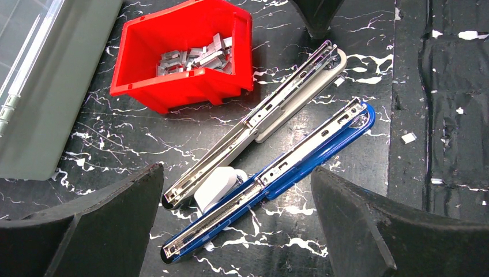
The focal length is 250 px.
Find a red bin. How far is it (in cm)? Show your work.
Location: (180, 28)
Opposite edges: (117, 57), (251, 55)
Apparent size = sqrt((251 - 117)**2 + (57 - 55)**2) = 134 px
Physical size ~ 18.4 cm
Distance from the camera = focal length * physical size / apparent size = 250 * 18.4 / 134 = 34.3 cm
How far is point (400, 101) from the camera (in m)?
0.276
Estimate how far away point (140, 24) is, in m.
0.355
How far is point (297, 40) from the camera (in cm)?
34.1
